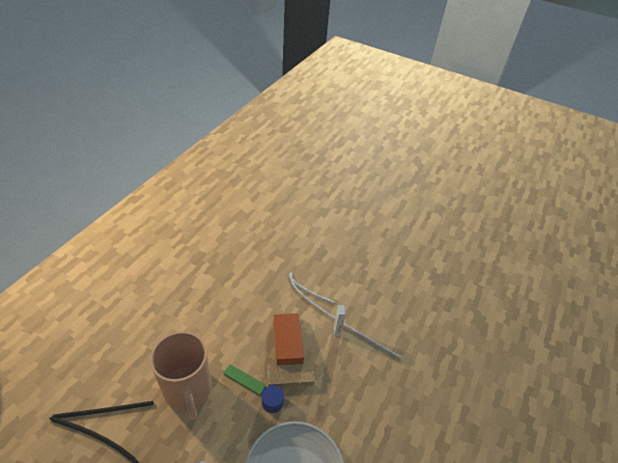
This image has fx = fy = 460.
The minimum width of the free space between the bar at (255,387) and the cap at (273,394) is 0.5 cm.
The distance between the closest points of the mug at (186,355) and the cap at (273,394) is 8.0 cm.
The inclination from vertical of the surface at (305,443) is 88°.
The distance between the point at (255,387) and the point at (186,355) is 11.6 cm.
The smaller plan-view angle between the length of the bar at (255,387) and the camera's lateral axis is 29°.
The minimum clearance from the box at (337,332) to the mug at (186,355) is 21.3 cm.
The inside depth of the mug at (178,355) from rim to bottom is 9.5 cm.
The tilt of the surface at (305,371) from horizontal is 0°.
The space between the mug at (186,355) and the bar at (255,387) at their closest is 2.0 cm.
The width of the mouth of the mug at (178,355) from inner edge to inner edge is 7.0 cm.
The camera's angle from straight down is 44°.
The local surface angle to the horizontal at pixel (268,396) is 1°.
